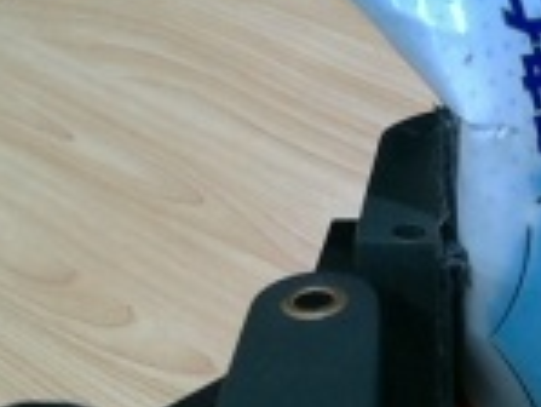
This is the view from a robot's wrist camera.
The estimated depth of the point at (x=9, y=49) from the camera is 53.0 centimetres.
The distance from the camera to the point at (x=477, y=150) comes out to 8.1 centimetres.
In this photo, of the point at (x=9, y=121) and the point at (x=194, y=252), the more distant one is the point at (x=9, y=121).
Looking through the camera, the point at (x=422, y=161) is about 9.2 centimetres away.
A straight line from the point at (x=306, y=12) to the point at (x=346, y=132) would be 10.6 centimetres long.
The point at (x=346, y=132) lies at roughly 40.2 centimetres from the camera.
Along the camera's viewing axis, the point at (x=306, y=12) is 47.2 centimetres out.
